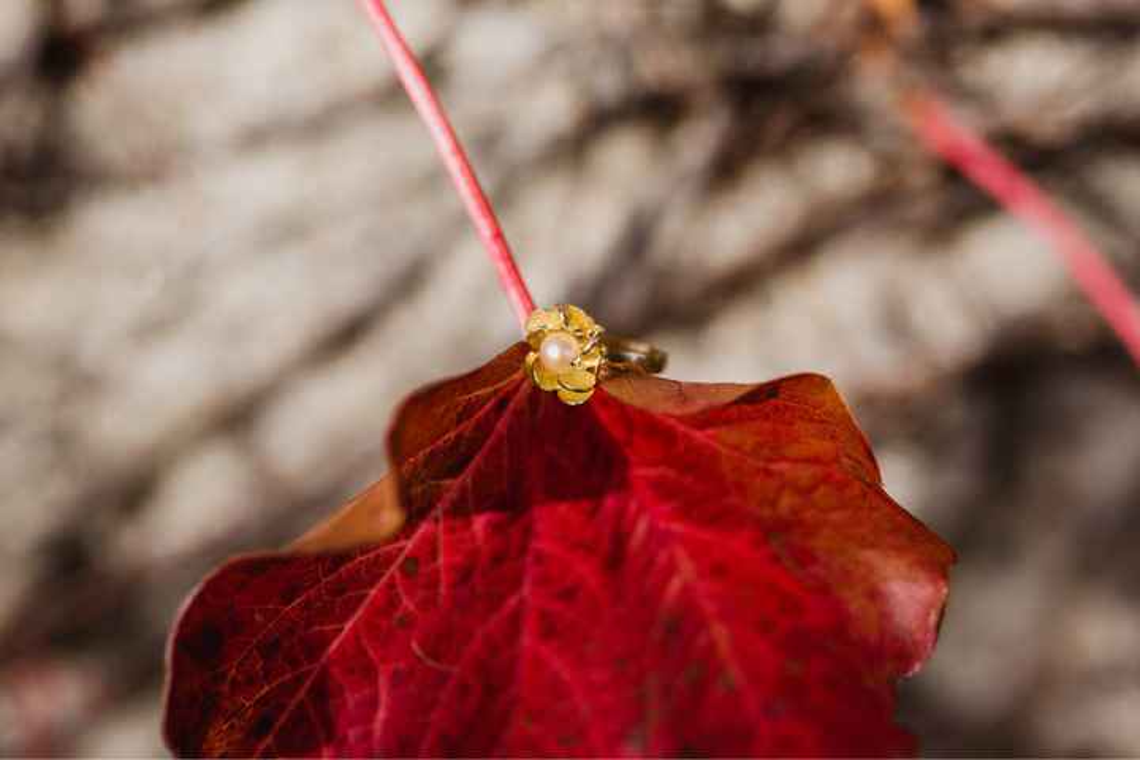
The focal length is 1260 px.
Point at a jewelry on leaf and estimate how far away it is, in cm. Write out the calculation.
Location: (580, 353)
Endpoints: (528, 342), (664, 364)
Size in the image = √((664 - 528)² + (364 - 342)²) = 138 px
Physical size ≈ 1.6 cm
Depth = focal length × physical size / size in the image = 1260 × 1.6 / 138 = 14.6 cm
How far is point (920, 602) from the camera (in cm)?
14.1
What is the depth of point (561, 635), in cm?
15.1
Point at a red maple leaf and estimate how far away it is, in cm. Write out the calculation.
Location: (577, 585)
Endpoints: (171, 642), (938, 540)
Size in the image = √((938 - 171)² + (642 - 540)²) = 774 px
Physical size ≈ 9.1 cm
Depth = focal length × physical size / size in the image = 1260 × 9.1 / 774 = 14.8 cm
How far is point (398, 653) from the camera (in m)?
0.150
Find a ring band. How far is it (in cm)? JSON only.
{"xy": [632, 355], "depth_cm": 15.1}
